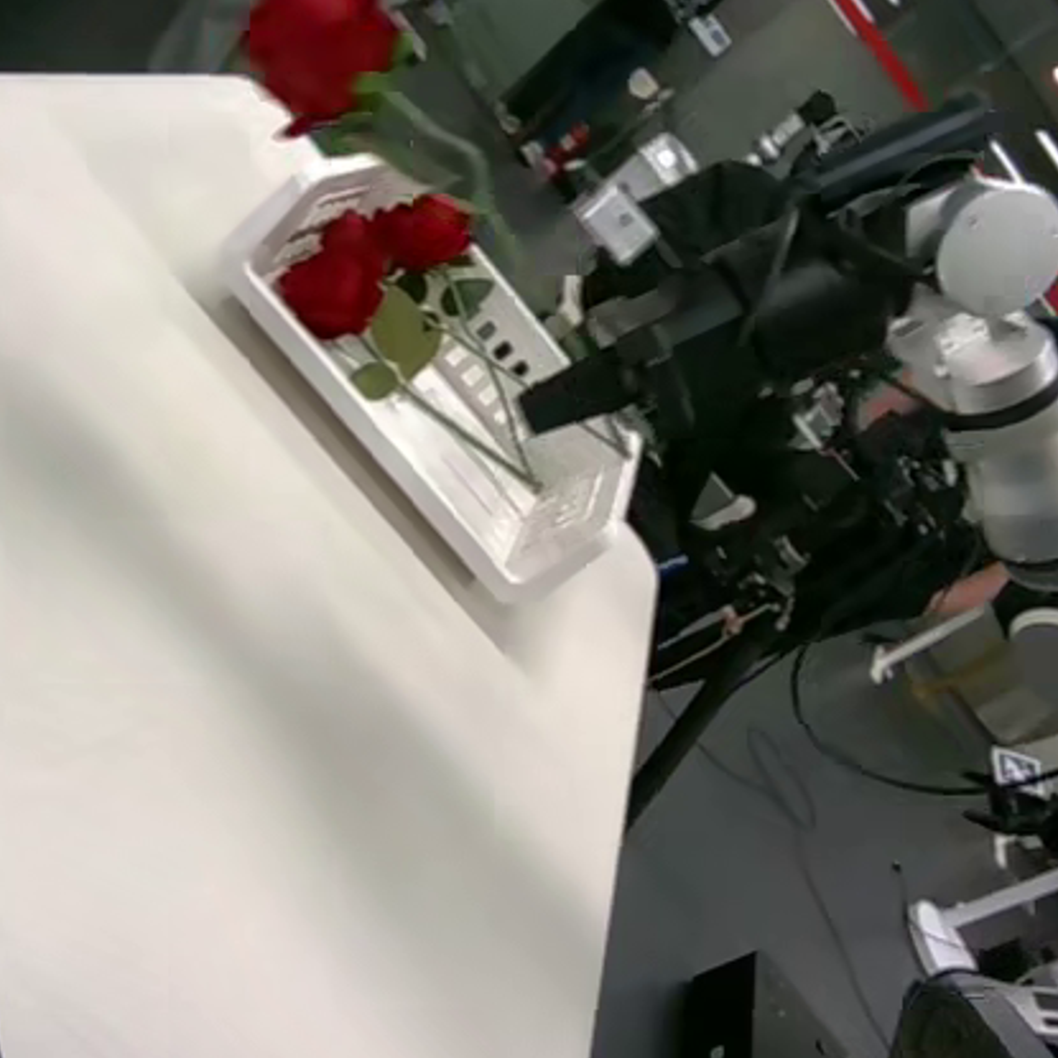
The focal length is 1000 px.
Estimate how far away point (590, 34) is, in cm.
502.8
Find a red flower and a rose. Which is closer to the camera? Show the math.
Red flower: pixel (314, 36), depth ≈ 45.9 cm
Rose: pixel (345, 284), depth ≈ 78.7 cm
Compare the depths: 45.9 < 78.7
Answer: red flower
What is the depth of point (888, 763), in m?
4.305
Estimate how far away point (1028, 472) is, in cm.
53.4
